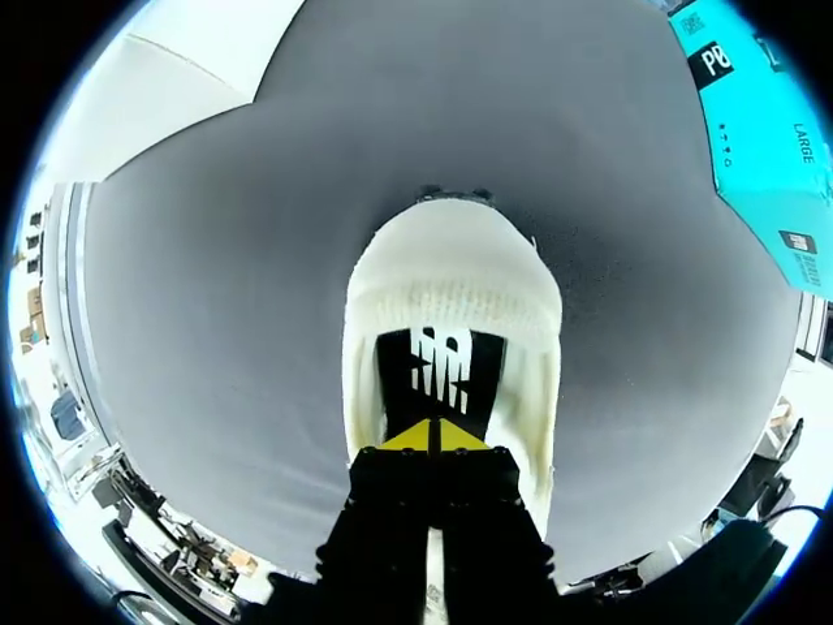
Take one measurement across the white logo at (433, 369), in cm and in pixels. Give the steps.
Physical span ≈ 2.7 cm
Endpoints: (412, 369), (468, 371)
Span in pixels = √((468 − 412)² + (371 − 369)²) = 56 px
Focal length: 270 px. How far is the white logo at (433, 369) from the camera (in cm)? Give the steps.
Depth = focal length × physical span ÷ span in pixels = 270 × 2.7 ÷ 56 = 13.0 cm
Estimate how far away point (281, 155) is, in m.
0.134
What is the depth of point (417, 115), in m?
0.130
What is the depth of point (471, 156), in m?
0.137
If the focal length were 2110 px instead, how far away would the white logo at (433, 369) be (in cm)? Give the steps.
Depth = focal length × physical span ÷ span in pixels = 2110 × 2.7 ÷ 56 = 101.7 cm
